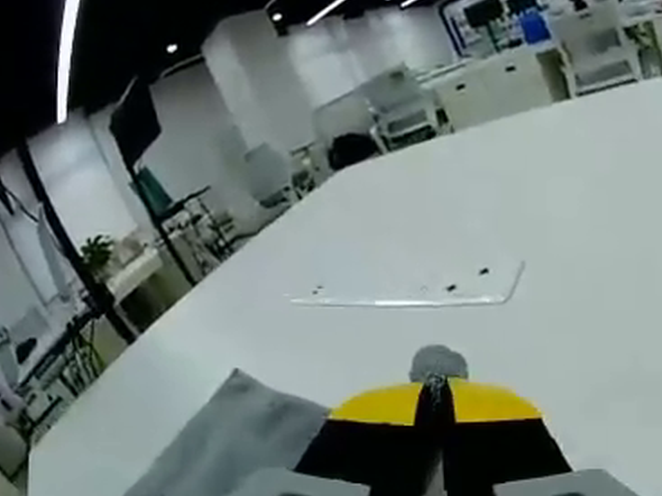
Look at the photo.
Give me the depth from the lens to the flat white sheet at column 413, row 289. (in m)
0.37 m

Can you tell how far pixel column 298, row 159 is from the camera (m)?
3.82 m

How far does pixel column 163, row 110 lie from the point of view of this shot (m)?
4.61 m

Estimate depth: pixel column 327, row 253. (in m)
0.59 m

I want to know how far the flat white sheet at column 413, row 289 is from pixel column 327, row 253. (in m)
0.24 m

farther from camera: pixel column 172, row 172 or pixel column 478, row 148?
Pixel column 172, row 172

